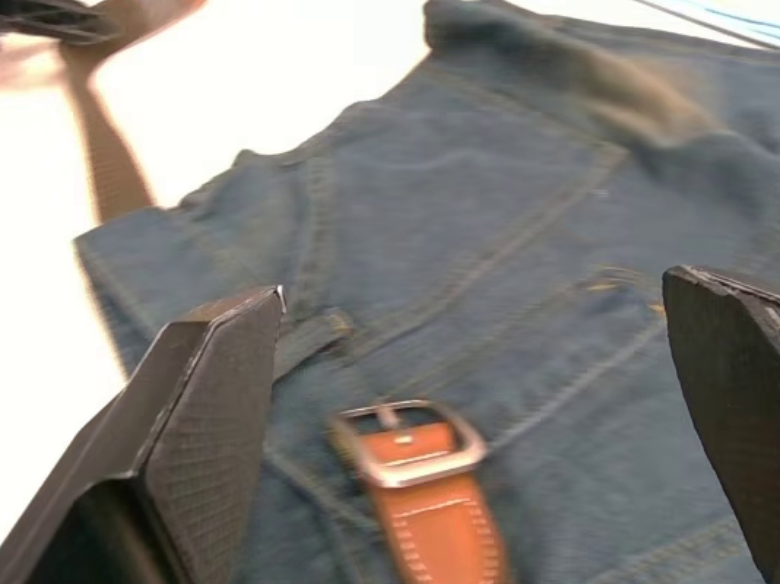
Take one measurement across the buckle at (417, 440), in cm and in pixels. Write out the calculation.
True size ≈ 4.1 cm
Endpoints: (345, 455), (474, 429)
Apparent size = √((474 - 345)² + (455 - 429)²) = 132 px
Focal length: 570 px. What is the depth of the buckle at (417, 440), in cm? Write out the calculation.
Depth = focal length × true size / apparent size = 570 × 4.1 / 132 = 17.7 cm
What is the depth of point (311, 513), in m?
0.18
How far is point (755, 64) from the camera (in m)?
0.40
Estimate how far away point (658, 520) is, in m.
0.18
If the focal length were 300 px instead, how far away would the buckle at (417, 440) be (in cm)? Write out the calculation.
Depth = focal length × true size / apparent size = 300 × 4.1 / 132 = 9.3 cm
